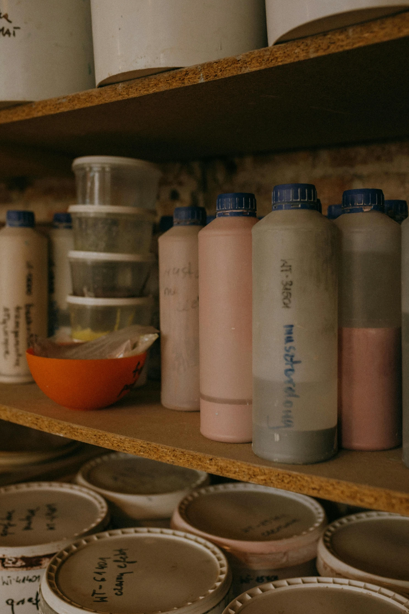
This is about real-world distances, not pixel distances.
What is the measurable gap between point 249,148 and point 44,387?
686 millimetres

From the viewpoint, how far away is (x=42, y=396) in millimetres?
1080

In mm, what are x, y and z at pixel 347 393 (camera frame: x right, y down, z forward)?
(198, 120, 733)

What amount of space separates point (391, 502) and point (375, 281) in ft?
0.93

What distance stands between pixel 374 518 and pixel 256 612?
0.36 metres

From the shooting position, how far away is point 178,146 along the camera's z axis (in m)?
1.21

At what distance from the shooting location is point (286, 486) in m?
0.66

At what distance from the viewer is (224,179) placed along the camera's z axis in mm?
1309

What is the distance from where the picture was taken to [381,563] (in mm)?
889

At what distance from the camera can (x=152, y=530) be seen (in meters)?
1.05

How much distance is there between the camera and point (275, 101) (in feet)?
2.73

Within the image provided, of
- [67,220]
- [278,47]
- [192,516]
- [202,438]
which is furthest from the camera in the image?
[67,220]

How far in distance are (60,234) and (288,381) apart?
0.80 meters

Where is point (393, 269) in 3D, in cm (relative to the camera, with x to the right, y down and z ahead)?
(26, -5, 72)

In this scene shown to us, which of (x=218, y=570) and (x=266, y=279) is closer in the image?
(x=266, y=279)

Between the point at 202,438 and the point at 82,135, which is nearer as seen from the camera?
the point at 202,438

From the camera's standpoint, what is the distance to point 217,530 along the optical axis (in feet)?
3.35

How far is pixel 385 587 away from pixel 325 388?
370 mm

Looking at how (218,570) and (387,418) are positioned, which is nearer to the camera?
(387,418)

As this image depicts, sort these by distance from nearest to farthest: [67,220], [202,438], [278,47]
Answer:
[278,47]
[202,438]
[67,220]

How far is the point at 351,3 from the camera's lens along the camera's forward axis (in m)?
0.59

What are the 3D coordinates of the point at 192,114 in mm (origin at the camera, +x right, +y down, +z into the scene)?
(-21, -335, 919)

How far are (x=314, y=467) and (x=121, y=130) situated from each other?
740 mm
